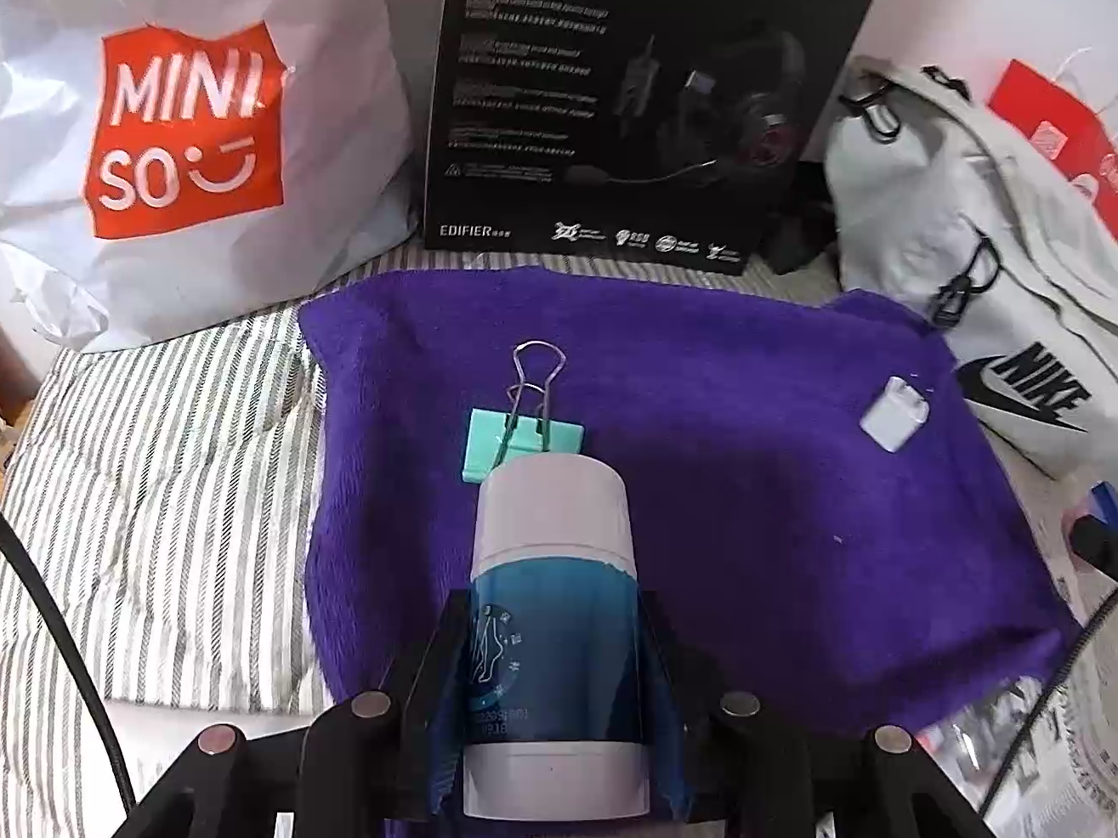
[request] Which half of the photo could you skip when looking for the part of the Miniso bag at (200,117), right or left?
(A) right
(B) left
[reply] A
[request] If this photo were cut into a left photo and a right photo, which one, left or right, would the Miniso bag at (200,117) mostly be missing from?
(A) right
(B) left
[reply] A
